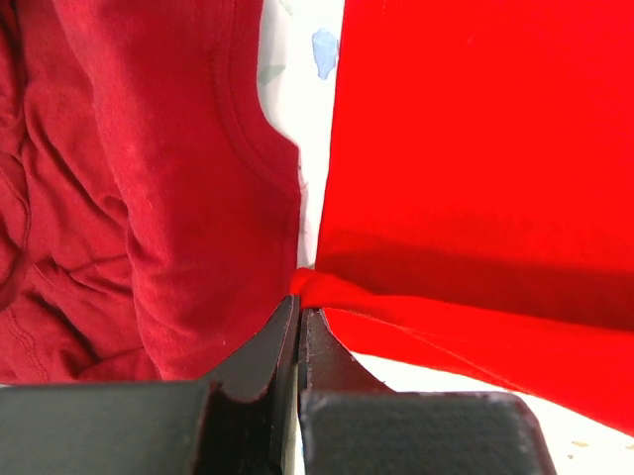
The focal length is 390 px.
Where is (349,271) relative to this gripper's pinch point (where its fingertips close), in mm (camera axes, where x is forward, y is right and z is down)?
(62, 22, -8)

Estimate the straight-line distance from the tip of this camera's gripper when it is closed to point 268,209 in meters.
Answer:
0.06

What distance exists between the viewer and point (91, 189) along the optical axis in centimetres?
21.1

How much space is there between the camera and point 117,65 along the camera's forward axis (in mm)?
107

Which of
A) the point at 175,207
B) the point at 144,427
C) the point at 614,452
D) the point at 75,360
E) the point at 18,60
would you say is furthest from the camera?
the point at 75,360

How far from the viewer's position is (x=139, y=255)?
0.14 m

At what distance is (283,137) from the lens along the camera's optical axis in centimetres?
18.3

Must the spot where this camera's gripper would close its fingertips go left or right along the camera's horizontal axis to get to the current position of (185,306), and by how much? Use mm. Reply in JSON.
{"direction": "left", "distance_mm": 42}

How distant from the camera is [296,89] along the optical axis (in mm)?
178

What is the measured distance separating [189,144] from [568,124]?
148 millimetres

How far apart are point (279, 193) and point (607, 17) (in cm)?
14.4

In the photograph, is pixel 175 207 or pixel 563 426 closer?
pixel 175 207

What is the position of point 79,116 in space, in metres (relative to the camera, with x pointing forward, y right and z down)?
(0.198, -0.127, -0.065)

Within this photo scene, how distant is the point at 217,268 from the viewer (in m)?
0.15

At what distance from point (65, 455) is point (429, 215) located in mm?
175

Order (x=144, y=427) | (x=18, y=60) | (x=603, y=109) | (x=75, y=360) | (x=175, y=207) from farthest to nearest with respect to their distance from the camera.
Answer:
1. (x=75, y=360)
2. (x=18, y=60)
3. (x=603, y=109)
4. (x=175, y=207)
5. (x=144, y=427)

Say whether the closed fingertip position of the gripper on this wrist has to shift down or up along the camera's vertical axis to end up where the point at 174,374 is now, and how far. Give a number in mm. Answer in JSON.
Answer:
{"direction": "down", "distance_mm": 27}

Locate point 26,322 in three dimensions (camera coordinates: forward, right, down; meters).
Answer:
(0.248, -0.193, 0.053)

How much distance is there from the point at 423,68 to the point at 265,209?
0.299 ft

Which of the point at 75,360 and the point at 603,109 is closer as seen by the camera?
the point at 603,109

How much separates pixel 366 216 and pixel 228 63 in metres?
0.10

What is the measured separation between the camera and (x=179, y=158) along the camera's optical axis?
0.414 ft

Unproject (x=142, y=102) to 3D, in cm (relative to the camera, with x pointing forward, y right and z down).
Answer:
(11.3, -5.3, -4.1)

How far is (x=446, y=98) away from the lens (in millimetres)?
162

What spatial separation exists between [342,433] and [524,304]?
0.614ft

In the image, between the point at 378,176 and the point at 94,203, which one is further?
the point at 94,203

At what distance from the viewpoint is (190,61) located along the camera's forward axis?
125 mm
